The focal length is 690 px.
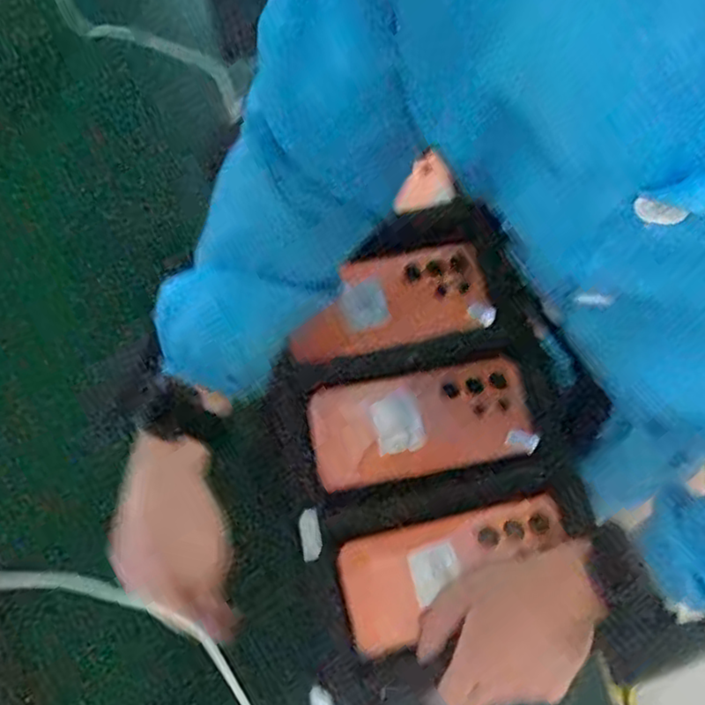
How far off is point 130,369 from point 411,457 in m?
0.467

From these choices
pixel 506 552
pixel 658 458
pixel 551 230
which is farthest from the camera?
pixel 658 458

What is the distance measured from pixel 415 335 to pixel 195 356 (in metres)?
0.208

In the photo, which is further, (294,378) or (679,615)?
(294,378)

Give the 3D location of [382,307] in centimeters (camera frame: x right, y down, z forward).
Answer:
(2.6, -3.8, 58.6)

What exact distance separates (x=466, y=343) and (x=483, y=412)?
0.196 feet

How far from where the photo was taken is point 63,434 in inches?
32.26

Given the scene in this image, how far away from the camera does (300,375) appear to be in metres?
0.565

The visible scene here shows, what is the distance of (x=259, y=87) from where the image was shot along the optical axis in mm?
415

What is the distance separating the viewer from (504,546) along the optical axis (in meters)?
0.521

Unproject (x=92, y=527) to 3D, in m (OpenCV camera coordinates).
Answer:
(-0.304, 0.204, 0.810)

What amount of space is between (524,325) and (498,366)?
4.0cm

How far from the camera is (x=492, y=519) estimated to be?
529 millimetres

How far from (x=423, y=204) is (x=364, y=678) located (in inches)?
14.65

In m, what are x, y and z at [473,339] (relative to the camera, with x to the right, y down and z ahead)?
(0.100, -0.011, 0.574)

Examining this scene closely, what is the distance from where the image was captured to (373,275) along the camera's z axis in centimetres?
58.8

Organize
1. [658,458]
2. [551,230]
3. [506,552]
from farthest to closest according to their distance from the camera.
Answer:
[658,458]
[506,552]
[551,230]

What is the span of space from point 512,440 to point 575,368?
0.248 feet

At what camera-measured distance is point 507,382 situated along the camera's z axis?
55.7cm

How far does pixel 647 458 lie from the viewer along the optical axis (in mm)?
577

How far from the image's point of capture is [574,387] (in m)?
0.549

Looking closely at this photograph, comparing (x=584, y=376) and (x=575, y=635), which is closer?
(x=575, y=635)
